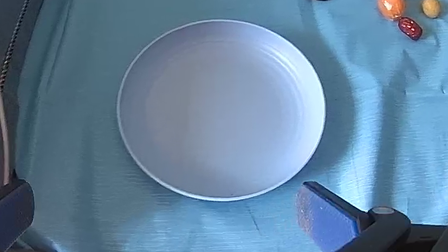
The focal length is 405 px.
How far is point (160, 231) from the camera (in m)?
0.336
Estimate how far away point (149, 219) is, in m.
0.341
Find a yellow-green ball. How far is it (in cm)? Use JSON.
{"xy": [431, 7], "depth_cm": 41.5}
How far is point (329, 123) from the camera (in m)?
0.370
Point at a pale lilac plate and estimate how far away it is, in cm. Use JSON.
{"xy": [221, 50], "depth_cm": 41.9}
